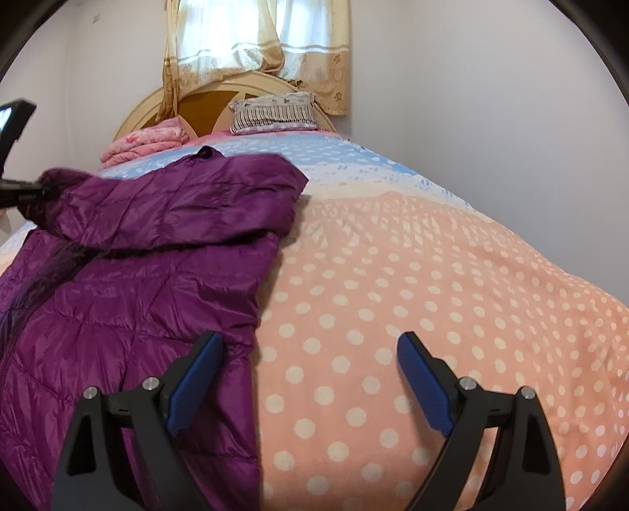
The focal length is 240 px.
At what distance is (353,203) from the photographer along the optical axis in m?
0.32

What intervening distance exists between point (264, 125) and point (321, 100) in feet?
1.82

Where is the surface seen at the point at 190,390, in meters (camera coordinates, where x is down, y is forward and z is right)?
(0.048, 0.069, -0.045)

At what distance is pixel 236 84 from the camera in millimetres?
1341

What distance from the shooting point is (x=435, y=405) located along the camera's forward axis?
2.57 inches

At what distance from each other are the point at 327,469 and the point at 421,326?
9.9cm

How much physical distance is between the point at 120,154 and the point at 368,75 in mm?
1823

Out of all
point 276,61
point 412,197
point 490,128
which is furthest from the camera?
point 276,61

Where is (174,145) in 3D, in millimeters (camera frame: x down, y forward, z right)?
(-665, 1147, -820)

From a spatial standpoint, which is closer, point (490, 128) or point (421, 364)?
point (421, 364)

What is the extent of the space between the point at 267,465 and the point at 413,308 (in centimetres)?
12.6

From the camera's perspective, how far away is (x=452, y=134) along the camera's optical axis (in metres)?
1.19

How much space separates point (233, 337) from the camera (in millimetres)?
113

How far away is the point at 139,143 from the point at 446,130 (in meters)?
1.90

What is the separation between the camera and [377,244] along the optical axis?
21.8cm

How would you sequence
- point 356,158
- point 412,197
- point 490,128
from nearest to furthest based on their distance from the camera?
point 412,197, point 356,158, point 490,128

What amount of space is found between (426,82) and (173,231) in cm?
186.3

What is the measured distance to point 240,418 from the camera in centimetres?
8.1

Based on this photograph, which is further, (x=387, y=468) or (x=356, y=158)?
(x=356, y=158)

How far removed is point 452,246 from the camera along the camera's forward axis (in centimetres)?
22.2

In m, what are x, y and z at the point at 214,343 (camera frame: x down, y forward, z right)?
(0.039, 0.097, -0.045)

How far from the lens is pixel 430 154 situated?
1458 millimetres

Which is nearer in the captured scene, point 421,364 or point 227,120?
point 421,364
